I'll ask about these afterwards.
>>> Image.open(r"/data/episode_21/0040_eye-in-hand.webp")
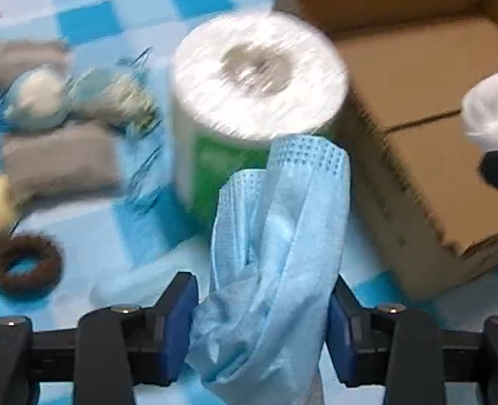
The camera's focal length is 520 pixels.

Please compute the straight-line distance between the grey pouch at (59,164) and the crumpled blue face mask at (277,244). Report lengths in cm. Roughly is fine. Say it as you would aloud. Twenty-four centimetres.
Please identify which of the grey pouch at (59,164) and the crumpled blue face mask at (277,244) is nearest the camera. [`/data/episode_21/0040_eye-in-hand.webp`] The crumpled blue face mask.
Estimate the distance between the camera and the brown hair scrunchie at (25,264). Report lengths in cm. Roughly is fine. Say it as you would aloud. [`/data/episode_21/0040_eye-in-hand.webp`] Thirty-one centimetres.
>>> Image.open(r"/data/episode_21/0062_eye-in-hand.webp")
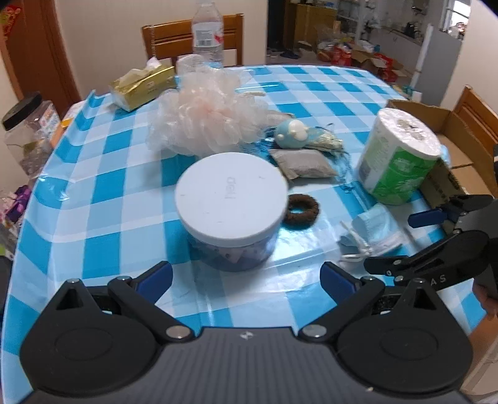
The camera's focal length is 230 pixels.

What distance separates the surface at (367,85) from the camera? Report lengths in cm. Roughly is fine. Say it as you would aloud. Fifty-four centimetres.
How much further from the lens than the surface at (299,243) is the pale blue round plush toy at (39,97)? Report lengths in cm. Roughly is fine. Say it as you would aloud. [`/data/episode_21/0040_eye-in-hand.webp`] Twenty centimetres.
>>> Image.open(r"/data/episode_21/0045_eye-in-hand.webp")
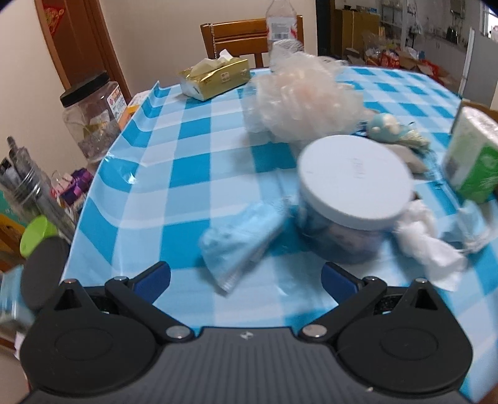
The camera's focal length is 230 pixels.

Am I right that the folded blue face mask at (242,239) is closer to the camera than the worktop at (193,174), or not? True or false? True.
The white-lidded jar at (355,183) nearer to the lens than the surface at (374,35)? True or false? True.
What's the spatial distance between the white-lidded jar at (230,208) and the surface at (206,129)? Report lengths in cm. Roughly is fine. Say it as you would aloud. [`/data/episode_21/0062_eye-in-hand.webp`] Twelve centimetres.
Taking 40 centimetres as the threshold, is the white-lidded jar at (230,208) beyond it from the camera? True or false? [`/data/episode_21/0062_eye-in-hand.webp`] False.
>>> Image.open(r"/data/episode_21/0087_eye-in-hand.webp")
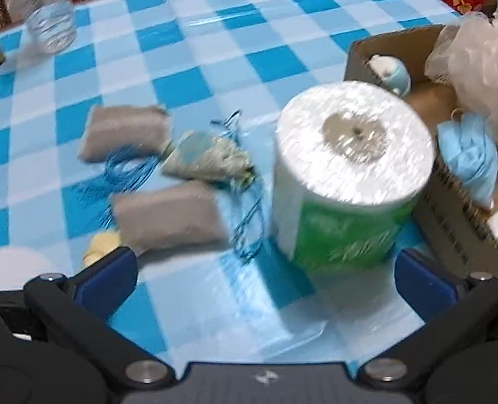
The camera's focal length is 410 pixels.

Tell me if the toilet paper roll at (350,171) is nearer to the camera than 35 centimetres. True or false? True.
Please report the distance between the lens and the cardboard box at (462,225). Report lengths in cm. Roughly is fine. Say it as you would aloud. Twenty-five centimetres.
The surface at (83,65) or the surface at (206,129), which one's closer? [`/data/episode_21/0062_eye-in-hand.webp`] The surface at (206,129).
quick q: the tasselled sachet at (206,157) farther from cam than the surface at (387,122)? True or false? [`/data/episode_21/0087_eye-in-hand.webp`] True.
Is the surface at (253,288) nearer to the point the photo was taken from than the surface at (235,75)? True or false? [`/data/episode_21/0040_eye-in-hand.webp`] True.
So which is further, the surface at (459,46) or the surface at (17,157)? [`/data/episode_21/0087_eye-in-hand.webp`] The surface at (17,157).
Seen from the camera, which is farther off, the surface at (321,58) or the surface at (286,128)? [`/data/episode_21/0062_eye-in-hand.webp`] The surface at (321,58).
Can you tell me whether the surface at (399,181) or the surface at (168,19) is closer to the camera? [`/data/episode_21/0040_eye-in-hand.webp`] The surface at (399,181).
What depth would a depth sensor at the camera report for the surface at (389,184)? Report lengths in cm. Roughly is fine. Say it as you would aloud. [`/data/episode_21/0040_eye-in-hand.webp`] Thirty centimetres.
